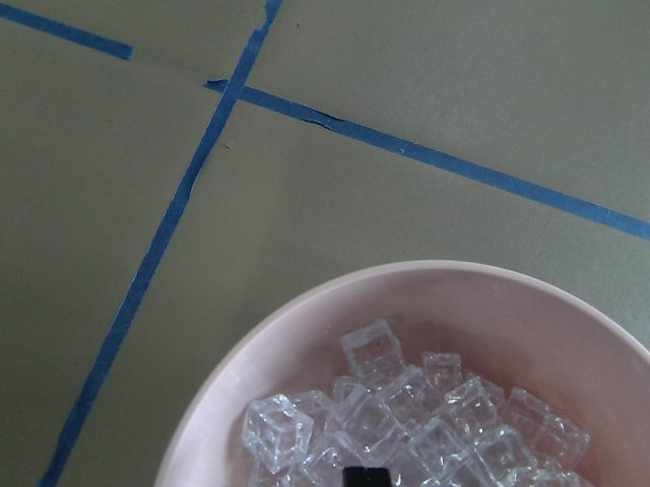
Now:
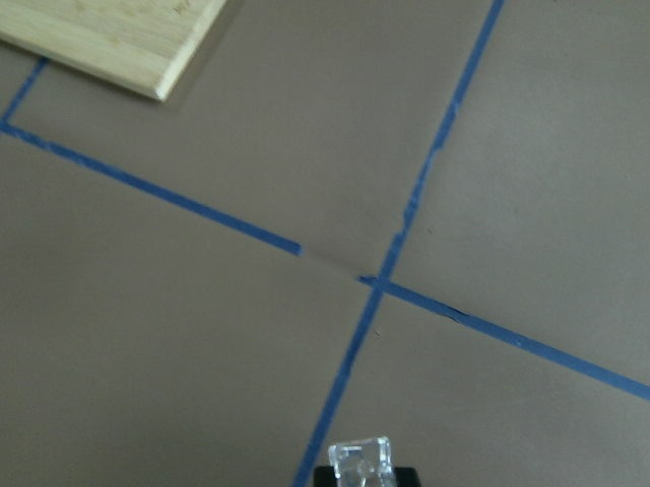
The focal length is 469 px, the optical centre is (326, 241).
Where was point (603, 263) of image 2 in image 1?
[508, 55]
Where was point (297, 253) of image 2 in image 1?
[126, 56]
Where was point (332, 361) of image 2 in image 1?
[168, 183]
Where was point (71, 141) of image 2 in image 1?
out of view
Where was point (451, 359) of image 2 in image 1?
[319, 173]
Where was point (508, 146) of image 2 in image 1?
out of view
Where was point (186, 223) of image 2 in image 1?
out of view
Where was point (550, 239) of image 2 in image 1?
[445, 31]
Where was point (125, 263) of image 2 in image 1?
out of view
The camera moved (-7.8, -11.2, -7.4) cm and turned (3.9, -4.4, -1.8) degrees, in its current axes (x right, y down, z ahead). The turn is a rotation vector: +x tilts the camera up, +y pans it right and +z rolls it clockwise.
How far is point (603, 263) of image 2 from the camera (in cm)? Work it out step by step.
Match in image 1: (508, 55)
Lens distortion: small
Corrected for the turn = (508, 55) rotated by (-3.9, 4.4, 1.8) degrees = (551, 92)
Shift in y = 92 − 263 = -171 px
Pixels from centre = 92 − 241 = -149 px
Depth = (focal length × move down − pixels from centre × move ahead) ÷ shift = (469 × (-11.2) − (-149) × (-7.4)) ÷ (-171) = (-5252.8 − 1102.6) ÷ (-171) = -6355.4 ÷ (-171) = 37.2 cm
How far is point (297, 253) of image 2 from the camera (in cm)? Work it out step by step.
Match in image 1: (126, 56)
Lens distortion: small
Corrected for the turn = (126, 56) rotated by (-3.9, 4.4, 1.8) degrees = (177, 91)
Shift in y = 91 − 253 = -162 px
Pixels from centre = 91 − 241 = -150 px
Depth = (focal length × move down − pixels from centre × move ahead) ÷ shift = (469 × (-11.2) − (-150) × (-7.4)) ÷ (-162) = (-5252.8 − 1110) ÷ (-162) = -6362.8 ÷ (-162) = 39.3 cm
